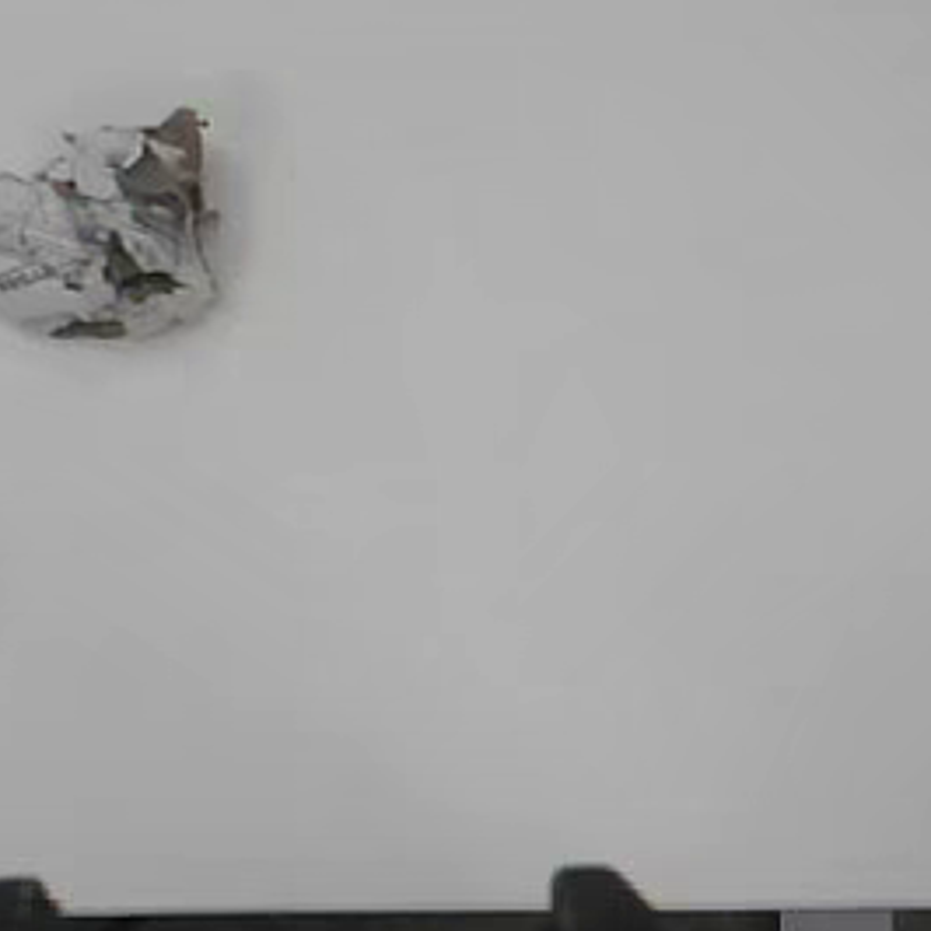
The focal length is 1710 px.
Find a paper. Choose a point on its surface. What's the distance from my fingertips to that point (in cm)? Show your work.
Where the fingertips would meet: at (287, 923), depth ~ 12.1 cm
Paper: at (82, 246), depth ~ 30.5 cm
Ahead = object depth - fingertip depth = 30.5 - 12.1 = 18.4 cm
Right of the fingertips ~ -3.8 cm
Down from the fingertips ~ -8.2 cm
Distance = sqrt(ahead**2 + right**2 + down**2) = sqrt(18.4**2 + (-3.8)**2 + (-8.2)**2) = 20.5 cm
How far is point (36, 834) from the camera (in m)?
0.31
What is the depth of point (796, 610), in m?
0.30
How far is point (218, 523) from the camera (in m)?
0.32
